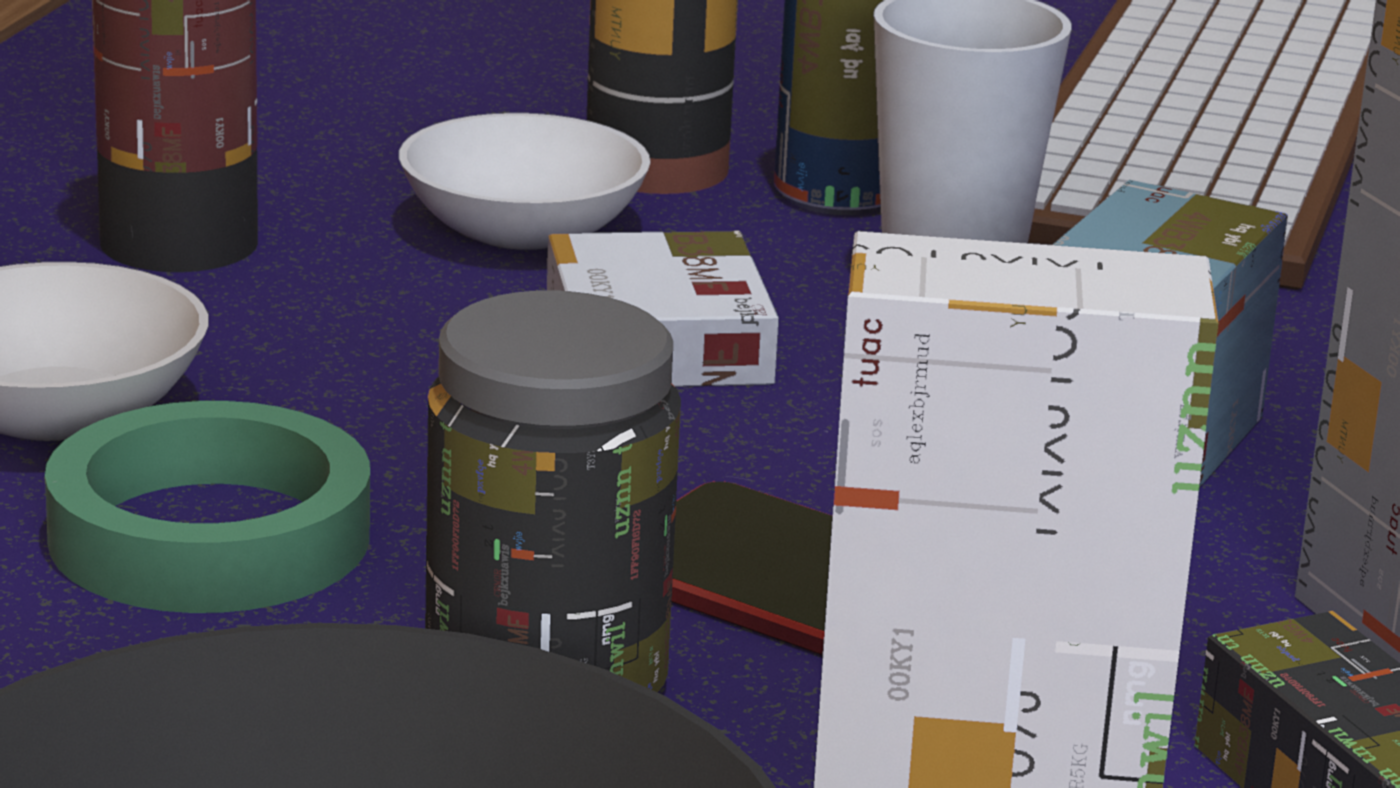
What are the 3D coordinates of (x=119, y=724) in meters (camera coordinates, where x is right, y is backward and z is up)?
(-0.156, -0.903, -0.089)

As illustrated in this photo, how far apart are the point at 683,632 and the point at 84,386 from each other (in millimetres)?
218

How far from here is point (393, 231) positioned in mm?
1307

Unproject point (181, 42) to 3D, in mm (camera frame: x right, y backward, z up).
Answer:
(-189, -1223, 128)

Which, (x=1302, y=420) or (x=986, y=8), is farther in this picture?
(x=986, y=8)

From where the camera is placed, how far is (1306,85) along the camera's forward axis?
57.87 inches

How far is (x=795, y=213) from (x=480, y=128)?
0.427 ft

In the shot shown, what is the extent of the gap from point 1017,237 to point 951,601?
0.45 m

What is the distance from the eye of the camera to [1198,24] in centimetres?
153.2

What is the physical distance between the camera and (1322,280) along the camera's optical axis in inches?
51.35

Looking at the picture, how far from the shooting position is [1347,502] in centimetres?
102.8

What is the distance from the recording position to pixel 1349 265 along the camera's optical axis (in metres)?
1.01

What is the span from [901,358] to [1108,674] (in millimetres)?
99

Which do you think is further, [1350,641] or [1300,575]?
[1300,575]

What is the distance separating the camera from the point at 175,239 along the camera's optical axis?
1.25 metres

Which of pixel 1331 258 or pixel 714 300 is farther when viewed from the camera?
pixel 1331 258

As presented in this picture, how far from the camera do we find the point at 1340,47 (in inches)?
59.62

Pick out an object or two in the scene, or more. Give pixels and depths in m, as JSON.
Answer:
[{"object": "cup", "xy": [965, 114], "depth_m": 1.215}]
